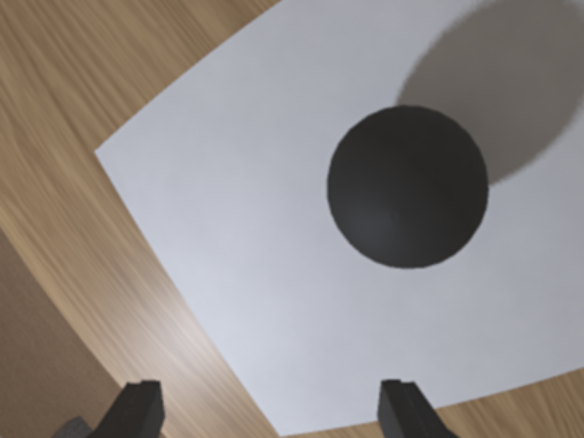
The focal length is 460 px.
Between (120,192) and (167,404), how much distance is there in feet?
0.678

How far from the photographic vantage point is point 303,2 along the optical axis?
0.221m

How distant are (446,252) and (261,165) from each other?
0.125 meters

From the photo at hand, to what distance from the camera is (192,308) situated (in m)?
0.329

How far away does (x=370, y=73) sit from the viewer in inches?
8.79

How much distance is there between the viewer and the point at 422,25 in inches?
8.07

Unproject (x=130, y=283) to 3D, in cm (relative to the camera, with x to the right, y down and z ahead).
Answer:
(-12.8, 5.1, 34.6)

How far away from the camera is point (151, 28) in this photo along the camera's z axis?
25.9 centimetres

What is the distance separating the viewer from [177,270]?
1.052 ft

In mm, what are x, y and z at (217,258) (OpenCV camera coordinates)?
(-50, 26, 303)

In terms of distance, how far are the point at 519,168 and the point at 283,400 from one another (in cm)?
23.6

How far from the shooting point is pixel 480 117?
211 millimetres

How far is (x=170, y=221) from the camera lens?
30.7 centimetres

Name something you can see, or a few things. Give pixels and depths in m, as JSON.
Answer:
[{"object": "ball", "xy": [407, 186], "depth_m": 0.165}]
